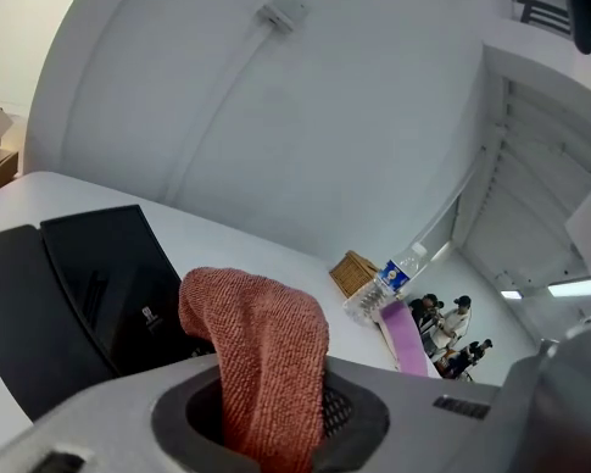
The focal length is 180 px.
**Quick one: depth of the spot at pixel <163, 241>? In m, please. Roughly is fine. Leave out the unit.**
0.25

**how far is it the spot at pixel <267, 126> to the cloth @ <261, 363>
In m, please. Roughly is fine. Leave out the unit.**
0.49

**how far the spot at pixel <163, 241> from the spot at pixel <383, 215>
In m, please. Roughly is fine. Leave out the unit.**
0.96

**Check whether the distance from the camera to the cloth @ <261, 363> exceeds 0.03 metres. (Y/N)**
Y

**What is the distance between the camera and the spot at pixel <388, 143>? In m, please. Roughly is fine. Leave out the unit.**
0.67

